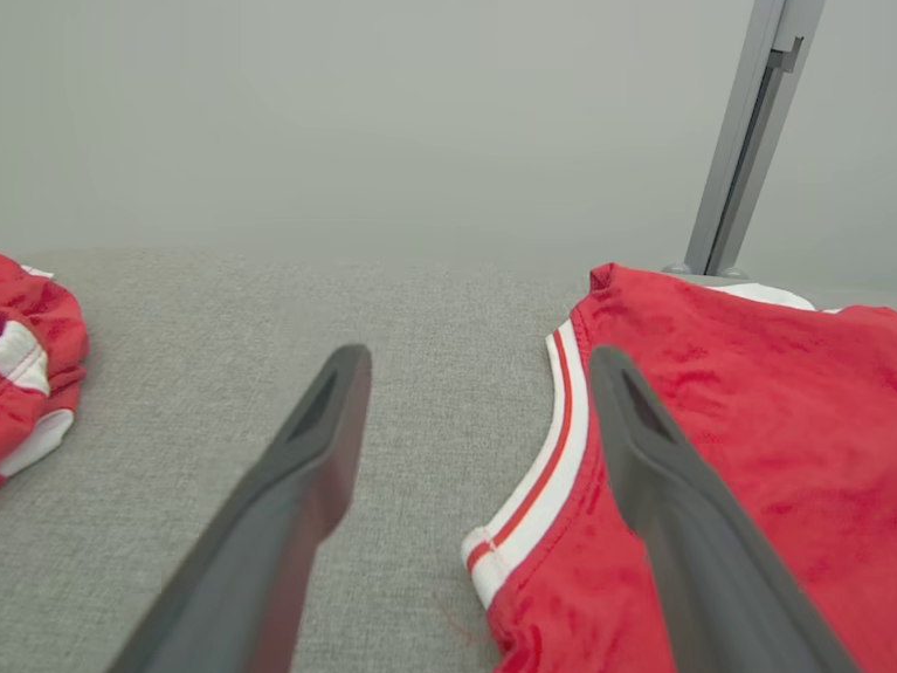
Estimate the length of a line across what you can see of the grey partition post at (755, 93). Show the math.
Physical size: about 6.5 cm
Edge pixels: (732, 86), (788, 104)
Size in the image = sqrt((788 - 732)^2 + (104 - 86)^2) = 59 px
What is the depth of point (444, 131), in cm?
62.9
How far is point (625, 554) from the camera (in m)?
0.189
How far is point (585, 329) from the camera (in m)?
0.288
